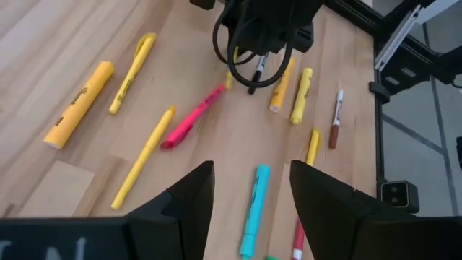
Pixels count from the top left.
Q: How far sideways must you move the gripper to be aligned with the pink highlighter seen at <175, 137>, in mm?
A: Left: 84 mm.
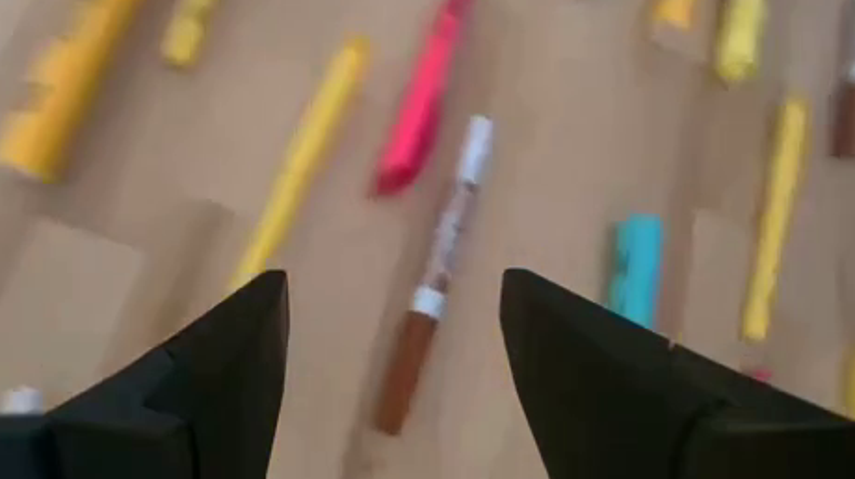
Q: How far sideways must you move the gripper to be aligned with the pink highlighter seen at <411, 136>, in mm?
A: Right: 17 mm.
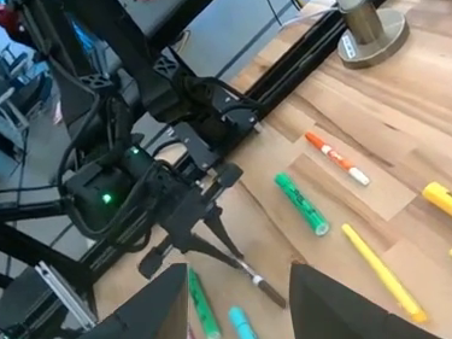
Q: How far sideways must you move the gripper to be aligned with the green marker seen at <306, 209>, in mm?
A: Right: 112 mm.
